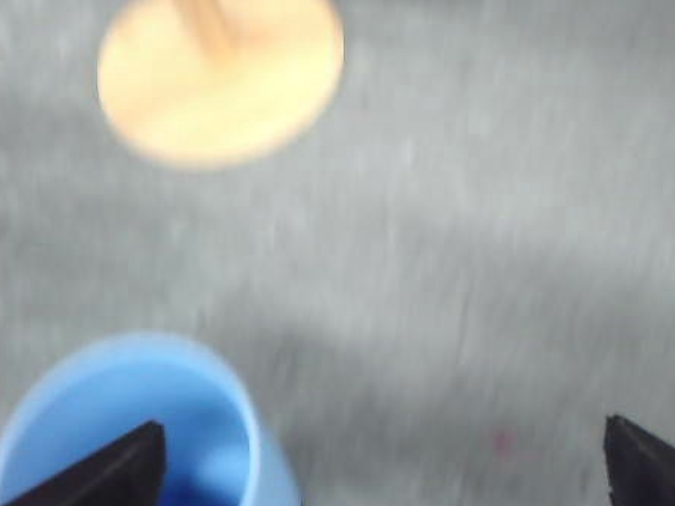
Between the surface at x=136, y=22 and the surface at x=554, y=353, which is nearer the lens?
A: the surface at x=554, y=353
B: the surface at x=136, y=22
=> A: the surface at x=554, y=353
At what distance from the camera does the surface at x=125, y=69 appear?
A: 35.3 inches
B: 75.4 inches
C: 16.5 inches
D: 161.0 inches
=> C: 16.5 inches
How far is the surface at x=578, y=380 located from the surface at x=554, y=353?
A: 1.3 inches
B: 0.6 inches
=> B: 0.6 inches
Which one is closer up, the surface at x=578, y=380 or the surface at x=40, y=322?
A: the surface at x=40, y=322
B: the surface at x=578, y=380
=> B: the surface at x=578, y=380
